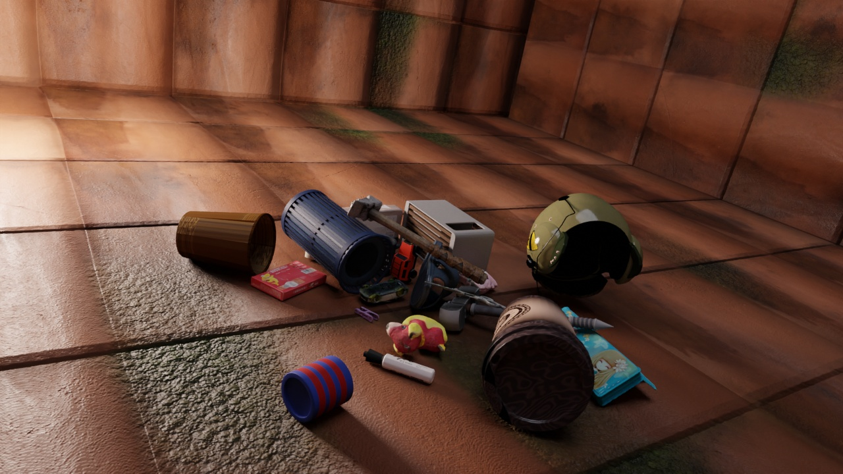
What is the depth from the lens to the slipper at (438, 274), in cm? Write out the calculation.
Opposite edges: (441, 259), (415, 311)
Real size across the line of sight ≈ 12.4 cm
Size in the image = √((441 - 415)² + (311 - 259)²) = 58 px
Focal length ≈ 600 px
Distance = focal length × real size / size in the image = 600 × 12.4 / 58 = 128.3 cm
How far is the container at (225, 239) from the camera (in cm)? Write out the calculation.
Opposite edges: (175, 241), (275, 244)
Real size across the line of sight ≈ 20.9 cm
Size in the image = √((275 - 175)² + (244 - 241)²) = 100 px
Distance = focal length × real size / size in the image = 600 × 20.9 / 100 = 125.4 cm
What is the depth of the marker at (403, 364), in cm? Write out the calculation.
Opposite edges: (363, 352), (434, 378)
Real size across the line of sight ≈ 12.7 cm
Size in the image = √((434 - 363)² + (378 - 352)²) = 76 px
Distance = focal length × real size / size in the image = 600 × 12.7 / 76 = 100.3 cm
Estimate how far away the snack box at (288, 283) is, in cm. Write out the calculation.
Opposite edges: (250, 284), (326, 275)
Real size across the line of sight ≈ 15.7 cm
Size in the image = √((326 - 250)² + (284 - 275)²) = 77 px
Distance = focal length × real size / size in the image = 600 × 15.7 / 77 = 122.3 cm
